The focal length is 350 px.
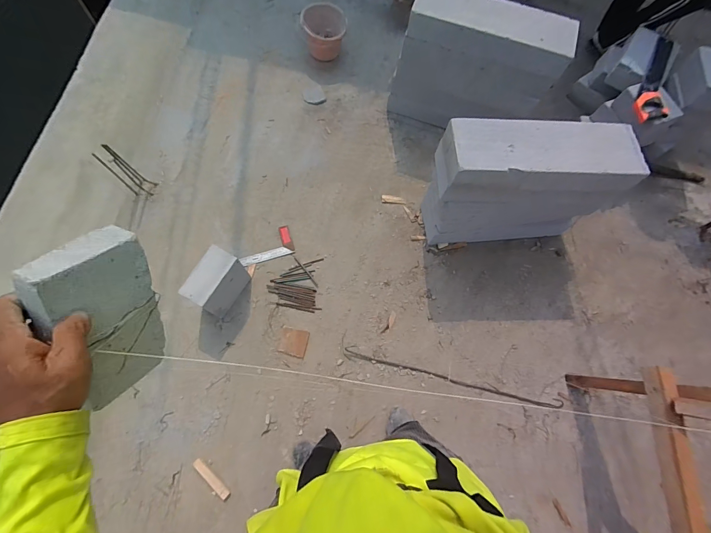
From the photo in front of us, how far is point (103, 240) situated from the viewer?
0.33 m

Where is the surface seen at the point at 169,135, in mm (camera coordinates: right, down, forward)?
(-854, -600, 1605)

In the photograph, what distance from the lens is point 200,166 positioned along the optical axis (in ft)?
5.21

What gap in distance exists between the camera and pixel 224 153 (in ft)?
5.29

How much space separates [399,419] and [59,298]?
113.8 centimetres

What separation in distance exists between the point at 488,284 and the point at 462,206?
38.7 cm

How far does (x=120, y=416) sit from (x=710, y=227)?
2.53 m

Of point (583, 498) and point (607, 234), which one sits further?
point (607, 234)

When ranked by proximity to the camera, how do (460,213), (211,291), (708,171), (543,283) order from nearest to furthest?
(211,291) < (460,213) < (543,283) < (708,171)

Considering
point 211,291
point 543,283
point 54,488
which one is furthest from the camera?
point 543,283

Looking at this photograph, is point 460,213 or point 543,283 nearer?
point 460,213

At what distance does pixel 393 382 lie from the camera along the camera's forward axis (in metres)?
1.31

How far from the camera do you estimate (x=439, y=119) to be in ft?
5.50

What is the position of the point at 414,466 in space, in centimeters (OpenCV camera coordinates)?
(6.9, 23.4, 40.7)

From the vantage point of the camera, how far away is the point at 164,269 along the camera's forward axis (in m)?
1.36

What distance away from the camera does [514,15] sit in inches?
52.87

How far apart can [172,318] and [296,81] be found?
1342 millimetres

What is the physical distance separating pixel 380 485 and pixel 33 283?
1.116 feet

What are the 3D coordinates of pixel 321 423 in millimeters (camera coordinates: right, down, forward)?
(-123, 558, 1245)

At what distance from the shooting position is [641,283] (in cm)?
144.6

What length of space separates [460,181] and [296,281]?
740mm

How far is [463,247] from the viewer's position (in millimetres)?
1502
